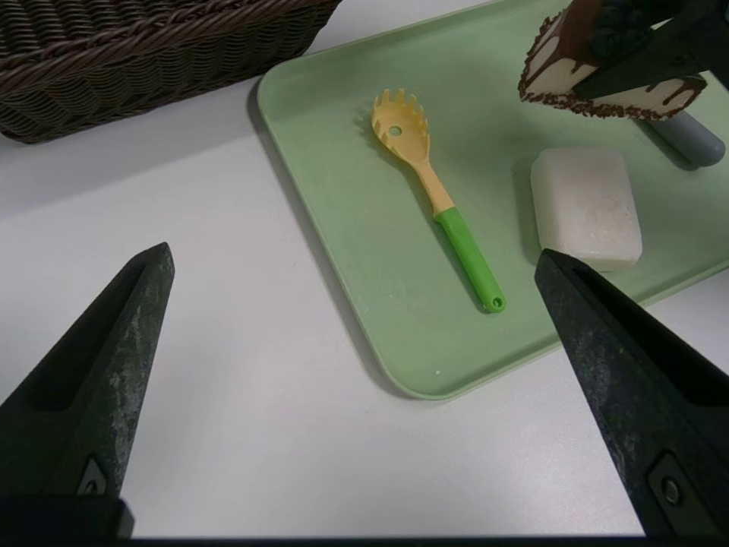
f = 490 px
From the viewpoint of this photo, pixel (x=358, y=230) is 34 centimeters away.
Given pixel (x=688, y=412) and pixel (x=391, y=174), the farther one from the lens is pixel (x=391, y=174).
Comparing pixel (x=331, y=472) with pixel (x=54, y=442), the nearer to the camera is pixel (x=54, y=442).
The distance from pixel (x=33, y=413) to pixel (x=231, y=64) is 32 centimeters.
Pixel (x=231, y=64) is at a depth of 33 centimeters.
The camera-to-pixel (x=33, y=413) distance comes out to 7 centimeters.
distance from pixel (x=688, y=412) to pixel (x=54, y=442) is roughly 9 centimeters
